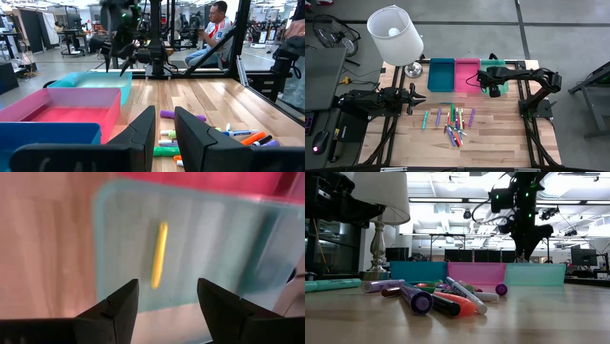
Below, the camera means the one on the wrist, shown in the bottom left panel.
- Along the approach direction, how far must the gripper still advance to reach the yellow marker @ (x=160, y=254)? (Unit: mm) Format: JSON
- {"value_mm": 90}
